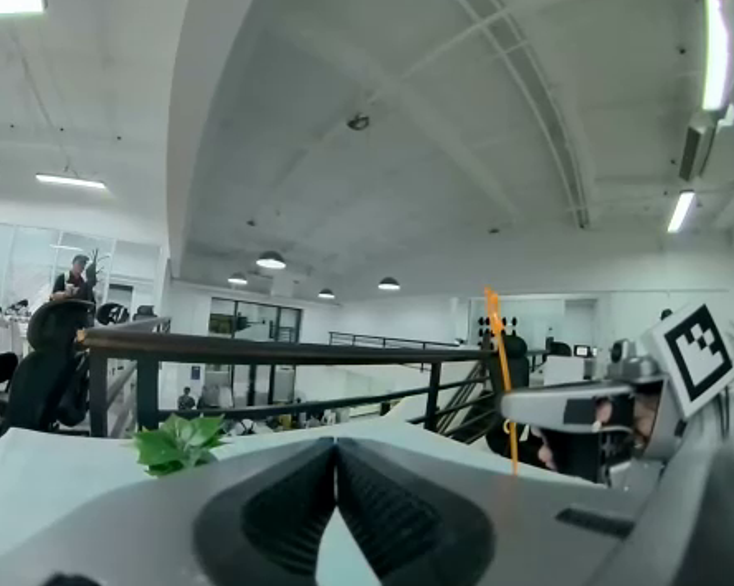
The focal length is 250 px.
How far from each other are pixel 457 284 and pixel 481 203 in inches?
77.67

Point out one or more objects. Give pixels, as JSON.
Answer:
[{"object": "stick", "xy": [503, 375]}]

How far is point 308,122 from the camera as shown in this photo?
2631mm

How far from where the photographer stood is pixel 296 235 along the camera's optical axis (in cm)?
560.6

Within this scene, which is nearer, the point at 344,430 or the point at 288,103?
the point at 344,430

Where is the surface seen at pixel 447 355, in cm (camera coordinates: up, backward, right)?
(-37.6, -146.6, 49.4)

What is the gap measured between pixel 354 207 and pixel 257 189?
1.76m

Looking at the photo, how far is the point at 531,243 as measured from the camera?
4906 mm

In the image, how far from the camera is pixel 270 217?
4.77 metres

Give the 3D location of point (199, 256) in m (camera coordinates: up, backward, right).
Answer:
(0.973, -5.299, -4.076)

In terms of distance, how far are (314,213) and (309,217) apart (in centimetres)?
16.2

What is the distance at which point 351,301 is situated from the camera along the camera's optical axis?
659.4cm

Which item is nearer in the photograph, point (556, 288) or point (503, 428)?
point (503, 428)

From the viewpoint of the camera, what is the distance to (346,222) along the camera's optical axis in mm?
5073

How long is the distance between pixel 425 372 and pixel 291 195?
5060 mm

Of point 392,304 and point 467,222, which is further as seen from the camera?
point 392,304

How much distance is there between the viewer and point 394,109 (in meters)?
2.46

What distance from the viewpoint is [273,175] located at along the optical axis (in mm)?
3566
